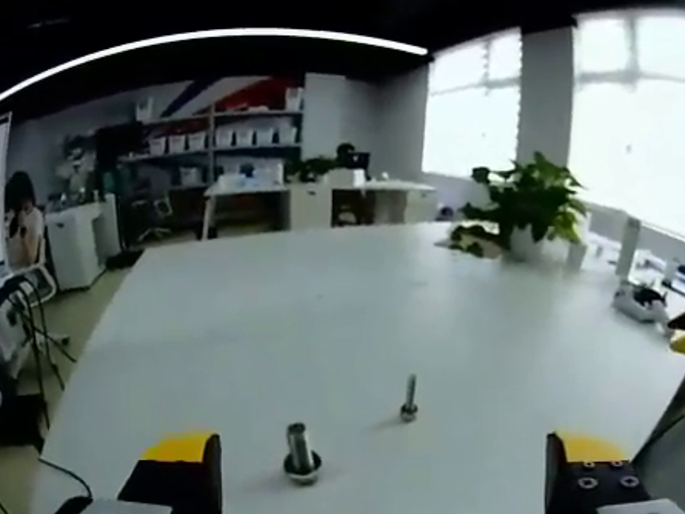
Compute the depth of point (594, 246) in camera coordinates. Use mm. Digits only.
1120

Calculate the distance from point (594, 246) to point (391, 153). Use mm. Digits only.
4264

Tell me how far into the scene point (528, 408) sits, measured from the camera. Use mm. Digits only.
333

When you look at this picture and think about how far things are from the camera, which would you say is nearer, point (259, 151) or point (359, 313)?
point (359, 313)

